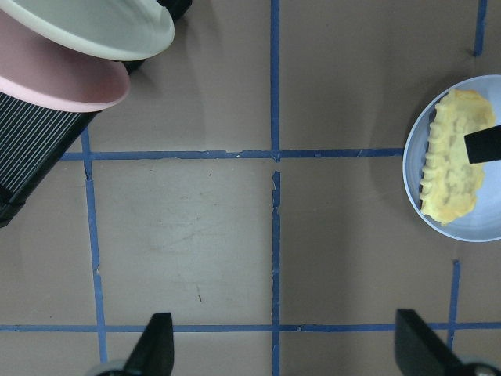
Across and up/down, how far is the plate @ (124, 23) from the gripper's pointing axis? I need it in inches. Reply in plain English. To center the plate @ (124, 23) on the tool axis, the gripper moves 5.8 inches to the left and 8.0 inches up.
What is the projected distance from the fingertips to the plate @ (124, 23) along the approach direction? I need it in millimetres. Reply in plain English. The remaining forward travel before the fingers are even with the plate @ (124, 23) is 237 millimetres.
